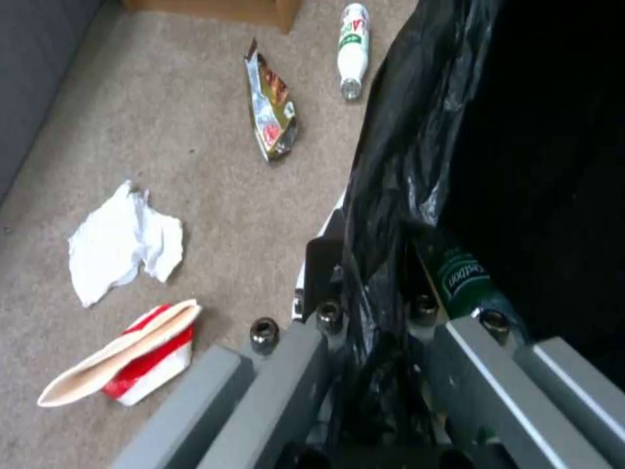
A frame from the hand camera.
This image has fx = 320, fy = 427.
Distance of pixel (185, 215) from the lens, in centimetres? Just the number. 46.2
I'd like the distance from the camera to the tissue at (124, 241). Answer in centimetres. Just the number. 43.5
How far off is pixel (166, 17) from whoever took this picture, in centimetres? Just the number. 67.5
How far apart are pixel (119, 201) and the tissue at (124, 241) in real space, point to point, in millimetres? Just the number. 58
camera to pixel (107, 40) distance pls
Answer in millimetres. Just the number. 667
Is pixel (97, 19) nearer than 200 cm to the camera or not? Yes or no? yes
